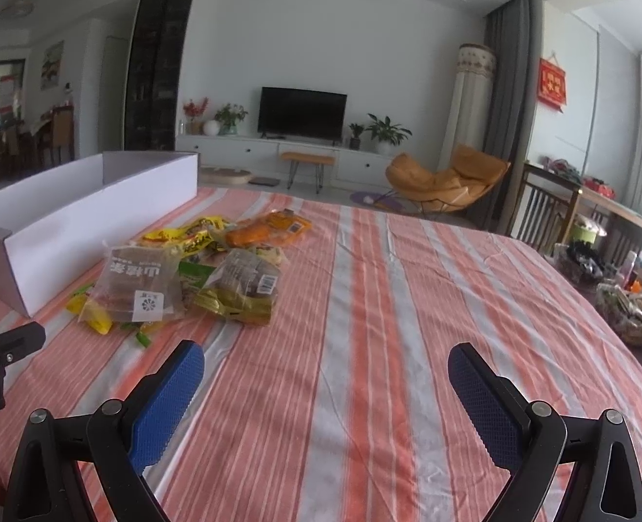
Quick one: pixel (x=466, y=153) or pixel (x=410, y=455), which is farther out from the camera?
Pixel (x=466, y=153)

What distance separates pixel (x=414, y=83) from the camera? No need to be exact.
About 237 cm

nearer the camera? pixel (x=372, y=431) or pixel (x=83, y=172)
Pixel (x=372, y=431)

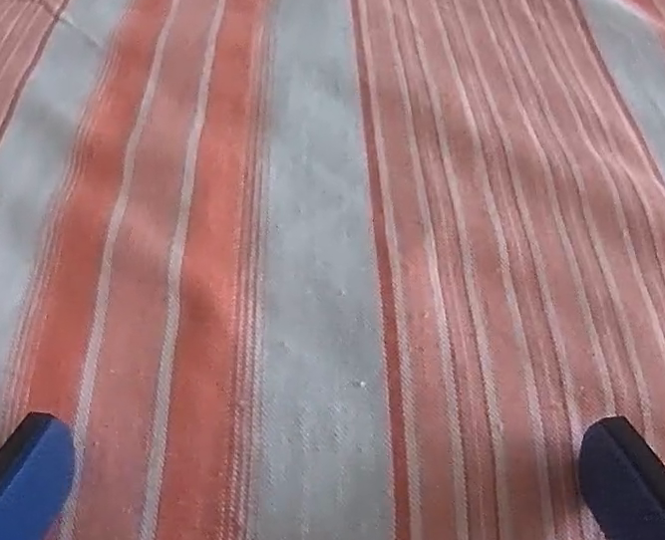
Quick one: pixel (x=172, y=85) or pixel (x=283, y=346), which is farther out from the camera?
Pixel (x=172, y=85)

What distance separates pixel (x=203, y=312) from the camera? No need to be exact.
About 12 cm

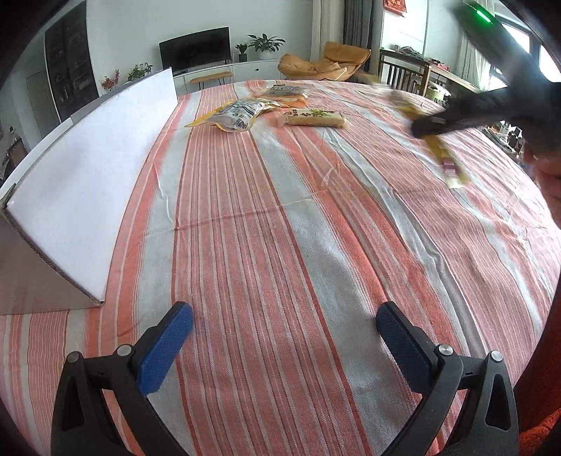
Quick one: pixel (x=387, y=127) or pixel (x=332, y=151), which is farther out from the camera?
Pixel (x=387, y=127)

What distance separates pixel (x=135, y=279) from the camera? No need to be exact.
About 12 cm

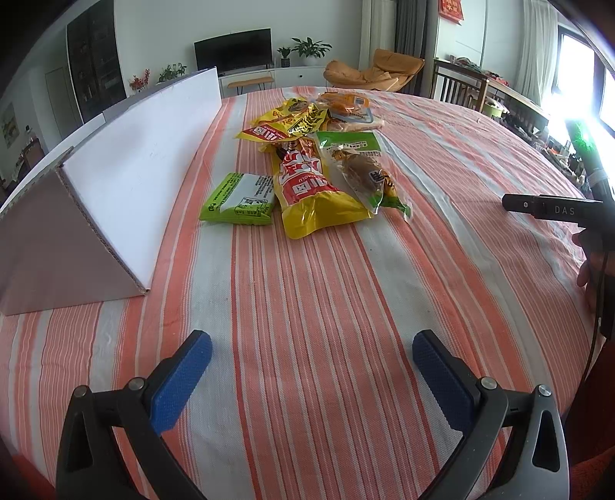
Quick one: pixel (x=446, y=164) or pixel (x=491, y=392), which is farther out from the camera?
Pixel (x=446, y=164)

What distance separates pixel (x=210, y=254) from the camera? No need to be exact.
About 15 cm

